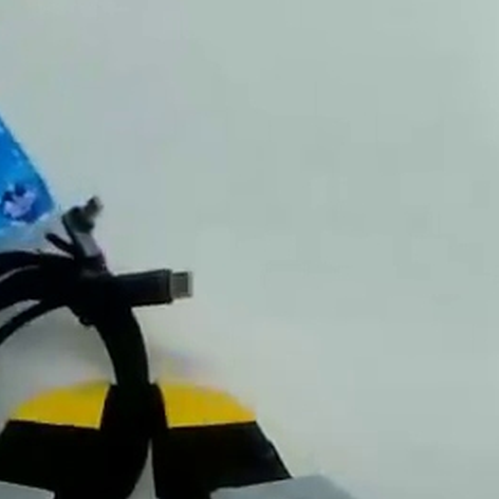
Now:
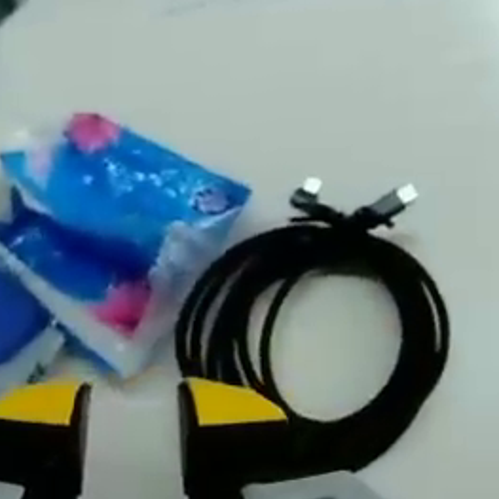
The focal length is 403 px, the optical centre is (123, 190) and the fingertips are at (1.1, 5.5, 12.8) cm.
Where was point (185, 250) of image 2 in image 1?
out of view
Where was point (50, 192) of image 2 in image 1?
out of view
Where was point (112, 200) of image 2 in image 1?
out of view
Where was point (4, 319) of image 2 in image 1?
out of view
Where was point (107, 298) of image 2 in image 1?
out of view
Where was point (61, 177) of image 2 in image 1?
out of view
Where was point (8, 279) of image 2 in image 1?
out of view
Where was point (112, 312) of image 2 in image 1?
out of view
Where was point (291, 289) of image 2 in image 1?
[40, 313]
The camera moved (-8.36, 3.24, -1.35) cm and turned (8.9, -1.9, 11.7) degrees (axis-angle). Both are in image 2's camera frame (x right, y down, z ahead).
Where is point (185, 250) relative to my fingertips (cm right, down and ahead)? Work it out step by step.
Match in image 1: out of view, so can't triangulate
Depth ≈ 15.4 cm
Right of the camera = (x - centre x) · depth / focal length = (185 - 123) · 15.4 / 403 = 2.4 cm
Down from the camera = (y - centre y) · depth / focal length = (250 - 190) · 15.4 / 403 = 2.3 cm
Offset = (right, down, depth) - fingertips = (2.4, 2.3, 15.4) - (1.1, 5.5, 12.8) = (1.3, -3.2, 2.6) cm
If I closed now, would that point be between the fingertips? no
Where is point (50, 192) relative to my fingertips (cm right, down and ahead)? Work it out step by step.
Match in image 1: out of view, so can't triangulate
Depth ≈ 21.4 cm
Right of the camera = (x - centre x) · depth / focal length = (50 - 123) · 21.4 / 403 = -3.9 cm
Down from the camera = (y - centre y) · depth / focal length = (192 - 190) · 21.4 / 403 = 0.1 cm
Offset = (right, down, depth) - fingertips = (-3.9, 0.1, 21.4) - (1.1, 5.5, 12.8) = (-5.0, -5.4, 8.6) cm
If I closed now, would that point be between the fingertips? no
